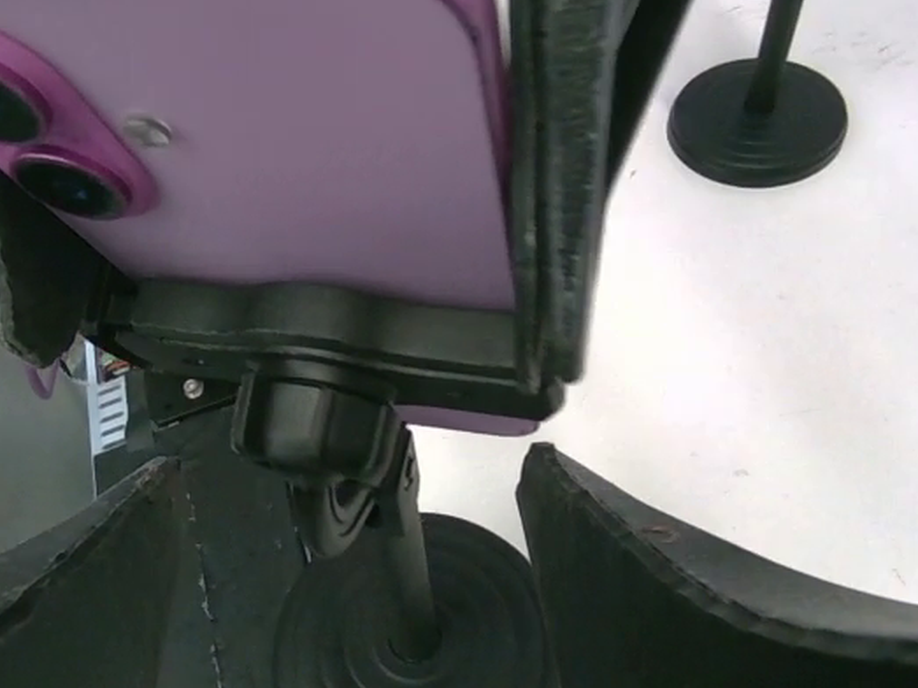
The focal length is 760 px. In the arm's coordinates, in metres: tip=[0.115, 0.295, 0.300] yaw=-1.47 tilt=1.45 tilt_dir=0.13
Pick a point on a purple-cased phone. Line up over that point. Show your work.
Purple-cased phone: pixel (257, 123)
Where the gripper would land: (352, 462)
Gap right in the picture ≈ 0.008 m (measured parallel to the ground, though from here the point appears left of the landing spot)
Gap up in the picture ≈ 0.002 m
Picture right, in the arm's axes = (cos(yaw), sin(yaw)) = (cos(-1.47), sin(-1.47)) = (0.101, -0.995)
Picture up, in the arm's axes = (-sin(yaw), cos(yaw)) = (0.995, 0.101)
Move = gap right × picture right + gap up × picture up = 0.008 × (0.101, -0.995) + 0.002 × (0.995, 0.101) = (0.003, -0.008) m
Goal = tip + move = (0.115, 0.295) + (0.003, -0.008) = (0.118, 0.287) m
Distance to move = √(0.003² + (-0.008)²) = 0.009 m
Lined up to begin with (within 0.02 m)? 0.009 < 0.02, so yes
